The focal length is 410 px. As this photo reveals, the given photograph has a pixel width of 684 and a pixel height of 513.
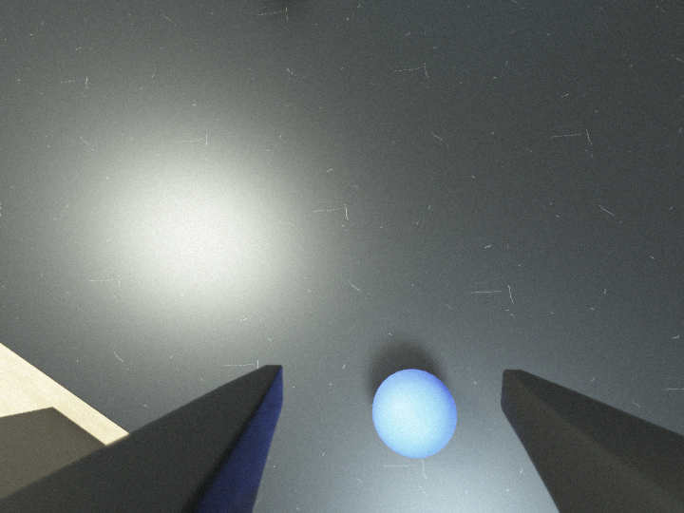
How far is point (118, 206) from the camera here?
0.44 meters

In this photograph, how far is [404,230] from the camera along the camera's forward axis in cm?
39.9

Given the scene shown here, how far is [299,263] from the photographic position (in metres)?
0.40

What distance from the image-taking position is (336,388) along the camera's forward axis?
0.38m

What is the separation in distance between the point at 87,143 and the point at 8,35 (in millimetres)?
194

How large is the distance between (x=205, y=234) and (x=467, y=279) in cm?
26.1

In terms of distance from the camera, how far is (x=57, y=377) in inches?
16.14

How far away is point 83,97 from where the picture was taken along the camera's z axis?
0.47m

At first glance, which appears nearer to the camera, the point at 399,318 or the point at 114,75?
the point at 399,318

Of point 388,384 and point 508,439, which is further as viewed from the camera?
point 508,439

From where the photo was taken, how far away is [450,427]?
0.31 meters

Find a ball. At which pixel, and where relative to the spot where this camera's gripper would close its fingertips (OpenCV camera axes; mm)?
[414, 413], offset (40, 82, 197)

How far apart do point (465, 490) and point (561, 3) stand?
18.86 inches

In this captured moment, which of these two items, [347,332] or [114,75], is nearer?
[347,332]

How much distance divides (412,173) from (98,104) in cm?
36.1

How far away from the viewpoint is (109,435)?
3.294 ft

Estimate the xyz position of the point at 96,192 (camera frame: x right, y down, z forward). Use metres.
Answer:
(-0.264, -0.069, 0.446)

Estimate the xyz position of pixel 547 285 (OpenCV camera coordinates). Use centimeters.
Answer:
(18.5, 2.6, 37.3)
